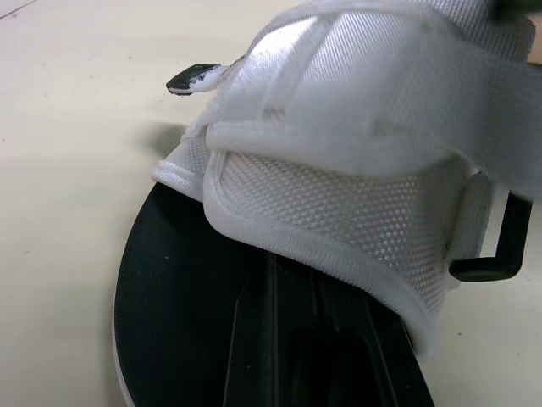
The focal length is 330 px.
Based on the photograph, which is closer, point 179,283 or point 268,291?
point 268,291

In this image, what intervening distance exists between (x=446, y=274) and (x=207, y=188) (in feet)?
0.206

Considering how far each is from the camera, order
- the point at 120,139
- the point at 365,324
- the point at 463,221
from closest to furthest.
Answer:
the point at 365,324 → the point at 463,221 → the point at 120,139

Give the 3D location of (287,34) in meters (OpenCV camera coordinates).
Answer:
(0.003, -0.041, 0.082)

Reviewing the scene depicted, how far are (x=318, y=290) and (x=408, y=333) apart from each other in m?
0.024

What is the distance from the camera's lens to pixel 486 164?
0.069 meters

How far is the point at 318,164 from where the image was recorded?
0.068m

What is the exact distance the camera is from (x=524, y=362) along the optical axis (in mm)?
95

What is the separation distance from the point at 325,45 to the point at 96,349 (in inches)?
4.05

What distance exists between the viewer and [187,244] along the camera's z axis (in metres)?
0.104

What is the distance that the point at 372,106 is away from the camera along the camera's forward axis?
0.068 metres

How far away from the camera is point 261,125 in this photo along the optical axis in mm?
73

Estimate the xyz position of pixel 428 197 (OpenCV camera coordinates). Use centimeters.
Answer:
(3.4, -0.1, 7.4)

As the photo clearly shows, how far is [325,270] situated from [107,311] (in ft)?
0.253

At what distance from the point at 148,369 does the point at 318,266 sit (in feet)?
0.182

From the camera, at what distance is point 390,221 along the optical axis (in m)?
0.068

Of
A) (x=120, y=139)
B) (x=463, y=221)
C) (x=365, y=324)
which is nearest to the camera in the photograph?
(x=365, y=324)

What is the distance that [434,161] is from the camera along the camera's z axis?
0.236ft

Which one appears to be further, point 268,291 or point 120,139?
point 120,139

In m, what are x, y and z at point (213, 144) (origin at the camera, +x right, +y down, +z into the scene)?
(-0.015, -0.014, 0.080)

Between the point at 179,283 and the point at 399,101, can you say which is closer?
the point at 399,101

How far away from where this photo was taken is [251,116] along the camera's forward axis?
76 millimetres
